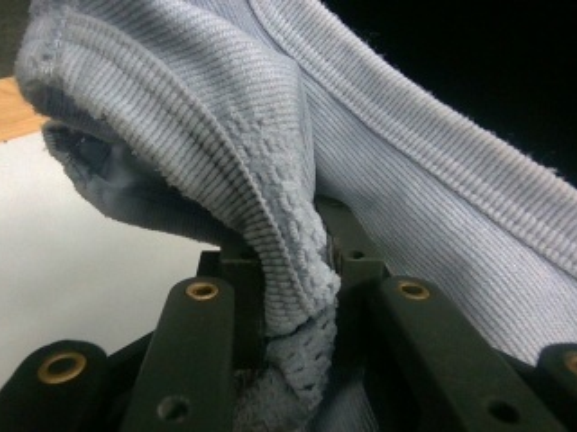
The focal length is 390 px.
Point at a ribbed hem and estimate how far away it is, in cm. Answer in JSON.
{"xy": [561, 224], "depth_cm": 8.3}
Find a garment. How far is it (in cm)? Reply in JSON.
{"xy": [231, 112], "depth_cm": 8.3}
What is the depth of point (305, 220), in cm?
8.2
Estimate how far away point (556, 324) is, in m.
0.080
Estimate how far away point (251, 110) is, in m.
0.084
